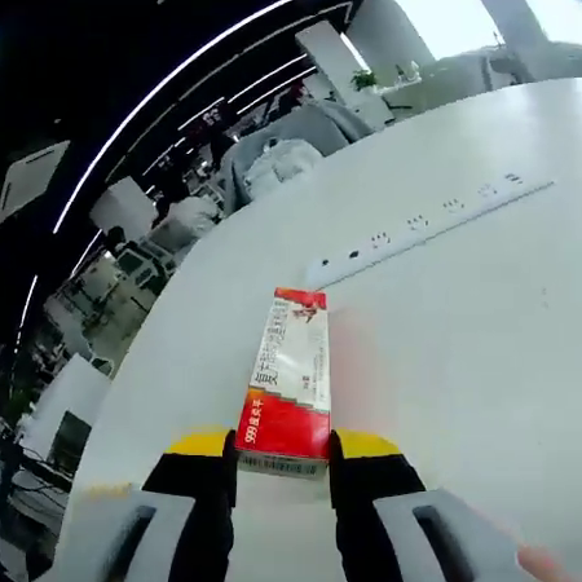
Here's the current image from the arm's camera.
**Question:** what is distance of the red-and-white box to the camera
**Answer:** 4 inches.

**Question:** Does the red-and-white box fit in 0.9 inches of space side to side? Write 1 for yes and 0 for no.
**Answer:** 0

